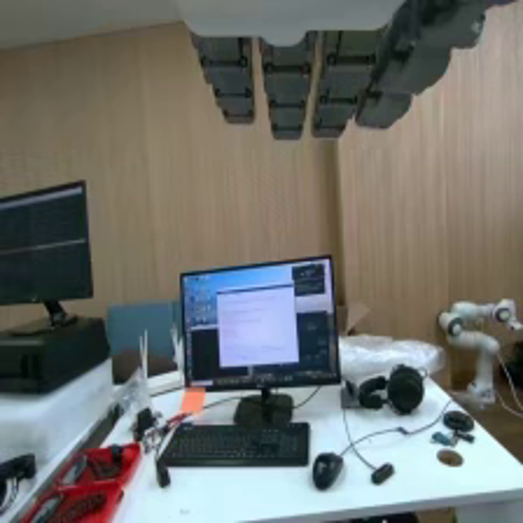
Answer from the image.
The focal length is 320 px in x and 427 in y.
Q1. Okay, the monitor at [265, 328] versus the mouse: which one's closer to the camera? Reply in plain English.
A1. That would be the mouse.

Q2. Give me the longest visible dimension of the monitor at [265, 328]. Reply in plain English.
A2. Roughly 0.518 meters.

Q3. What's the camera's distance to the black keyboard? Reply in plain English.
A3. 0.978 meters from the camera.

